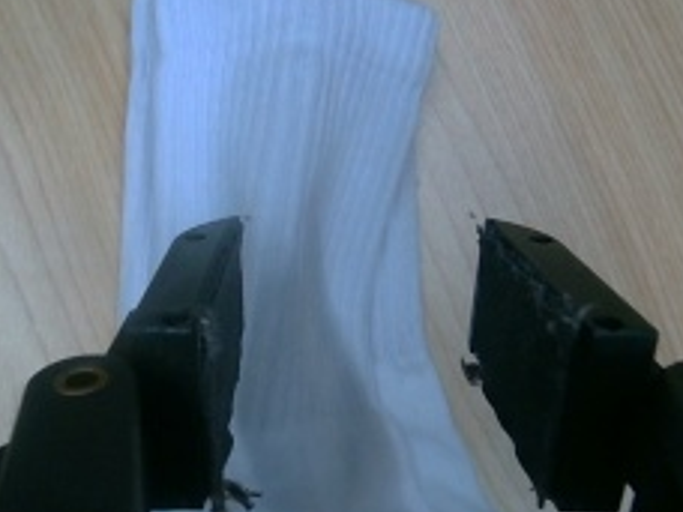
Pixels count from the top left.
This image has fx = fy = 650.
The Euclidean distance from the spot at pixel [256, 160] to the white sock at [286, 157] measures 7 millimeters.
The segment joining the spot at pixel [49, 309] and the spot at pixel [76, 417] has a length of 93 millimeters.
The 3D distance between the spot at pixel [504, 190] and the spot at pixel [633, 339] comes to 103 millimeters.
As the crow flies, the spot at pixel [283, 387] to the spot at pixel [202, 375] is 78 millimeters.
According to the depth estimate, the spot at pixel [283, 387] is 148 millimeters from the camera.
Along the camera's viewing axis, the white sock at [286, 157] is 161 millimeters out.
